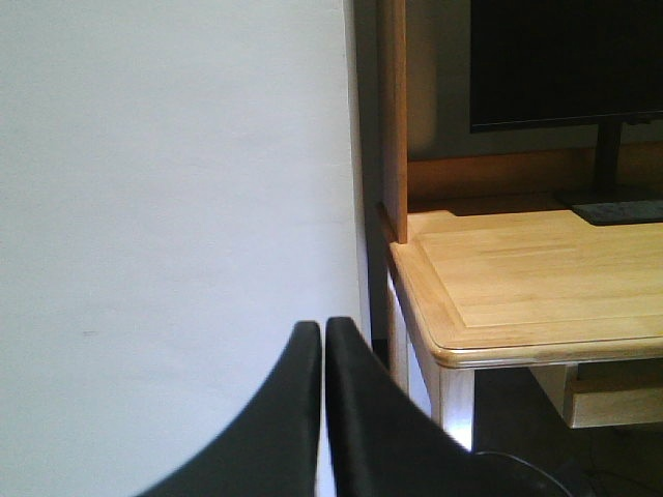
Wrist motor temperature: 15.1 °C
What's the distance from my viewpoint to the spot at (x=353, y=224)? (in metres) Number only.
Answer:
0.796
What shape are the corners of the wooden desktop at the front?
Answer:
Rounded
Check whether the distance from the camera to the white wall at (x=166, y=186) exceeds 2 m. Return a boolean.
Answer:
False
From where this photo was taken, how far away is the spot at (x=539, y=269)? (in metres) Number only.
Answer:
0.676
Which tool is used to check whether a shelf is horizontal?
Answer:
A spirit level
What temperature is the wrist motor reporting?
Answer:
The wrist motor is reporting 15.1 °C.
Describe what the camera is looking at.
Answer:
A large, plain white panel fills the left side of the view. To its right is a light wooden desk with a dark screen on a stand, and the floor beneath is dark. Two dark gripper fingers reach up from the bottom edge.
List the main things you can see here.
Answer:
White panel, wooden desk, dark screen on a stand, cable, gripper fingers
